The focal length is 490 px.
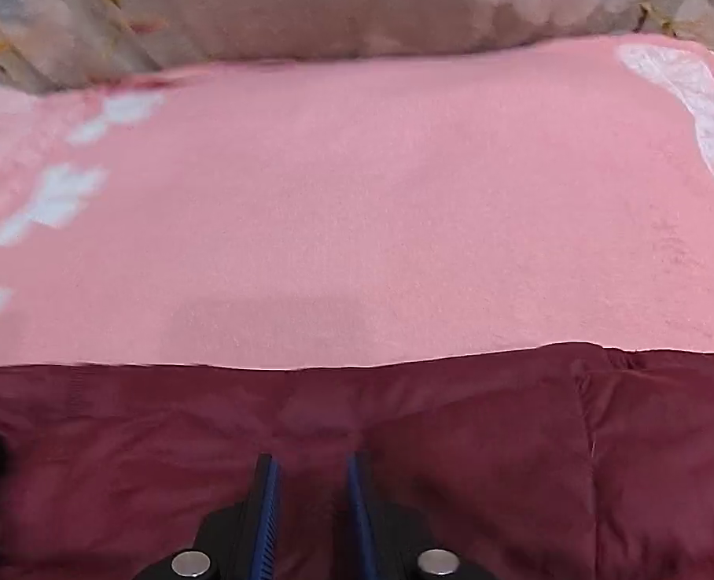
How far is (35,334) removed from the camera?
23.9 centimetres

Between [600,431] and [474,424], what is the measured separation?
0.033 metres

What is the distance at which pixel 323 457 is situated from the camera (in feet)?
0.429

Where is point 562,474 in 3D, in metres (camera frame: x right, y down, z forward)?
(0.048, 0.040, 0.098)

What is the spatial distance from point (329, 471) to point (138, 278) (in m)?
0.190

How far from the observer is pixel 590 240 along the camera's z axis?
0.739ft

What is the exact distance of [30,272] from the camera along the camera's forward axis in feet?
0.945

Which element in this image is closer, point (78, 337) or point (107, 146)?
point (78, 337)

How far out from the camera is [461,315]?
20.3 cm

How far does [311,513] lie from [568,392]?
0.243 feet

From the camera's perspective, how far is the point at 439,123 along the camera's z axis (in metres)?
0.325

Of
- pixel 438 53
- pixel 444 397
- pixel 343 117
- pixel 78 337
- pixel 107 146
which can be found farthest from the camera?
pixel 438 53

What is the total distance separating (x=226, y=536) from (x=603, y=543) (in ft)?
0.256

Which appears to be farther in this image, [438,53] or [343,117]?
[438,53]

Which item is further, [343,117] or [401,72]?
[401,72]

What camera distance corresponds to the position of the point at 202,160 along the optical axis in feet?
1.149

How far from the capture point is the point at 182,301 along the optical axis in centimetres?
24.1

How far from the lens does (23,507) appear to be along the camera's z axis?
0.405 feet

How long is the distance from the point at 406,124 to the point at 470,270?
0.504 ft

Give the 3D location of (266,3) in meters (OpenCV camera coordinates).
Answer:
(-0.083, -0.293, 0.425)

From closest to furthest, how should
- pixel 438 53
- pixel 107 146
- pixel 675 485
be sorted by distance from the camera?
pixel 675 485
pixel 107 146
pixel 438 53

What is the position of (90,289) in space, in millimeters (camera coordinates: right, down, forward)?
(-159, -4, 261)

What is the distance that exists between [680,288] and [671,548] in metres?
0.155
